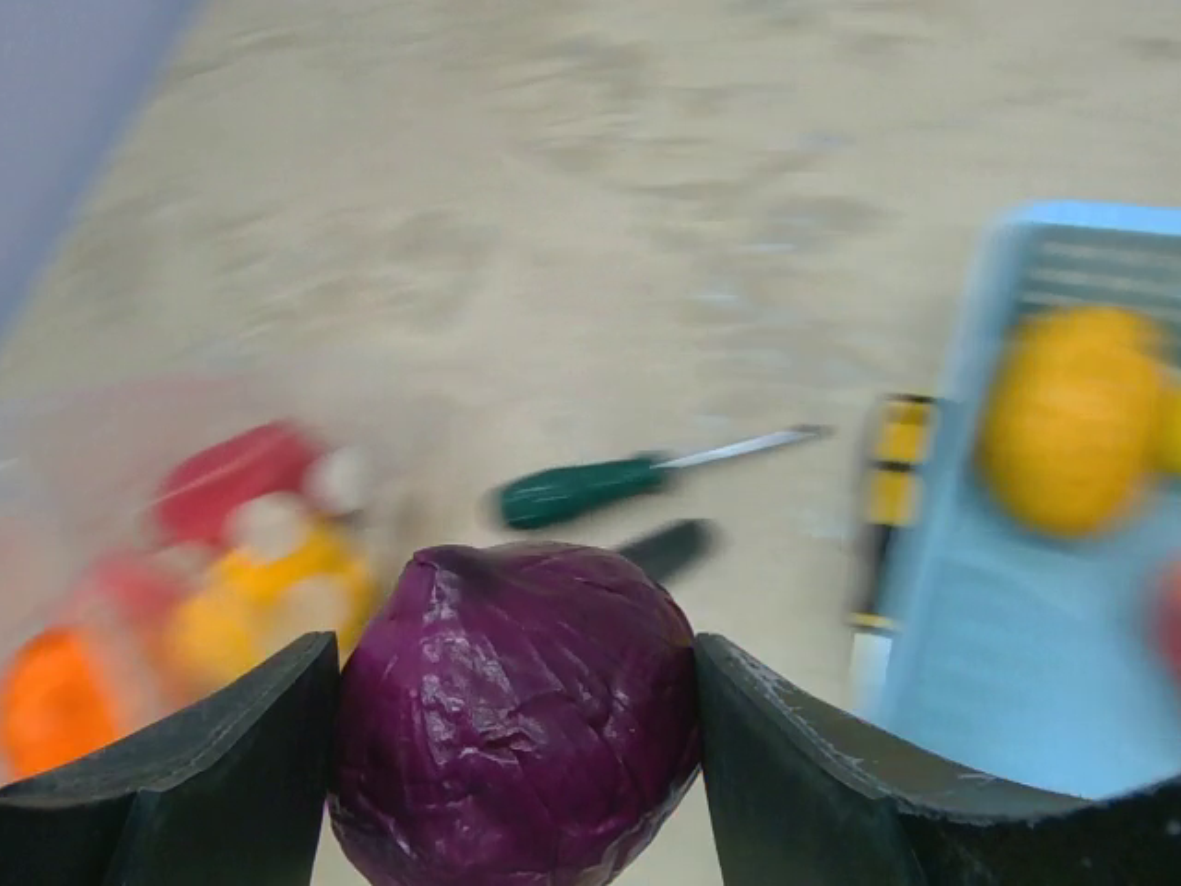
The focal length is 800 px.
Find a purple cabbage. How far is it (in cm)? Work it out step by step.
Pixel: (519, 733)
Opposite edges: (340, 714), (696, 714)
Apparent span = 696 - 340 = 356 px
True span ~ 5.5 cm
Depth = focal length * true span / apparent span = 800 * 5.5 / 356 = 12.4 cm
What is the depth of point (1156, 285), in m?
0.29
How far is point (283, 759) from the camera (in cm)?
10.1
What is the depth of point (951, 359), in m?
0.36
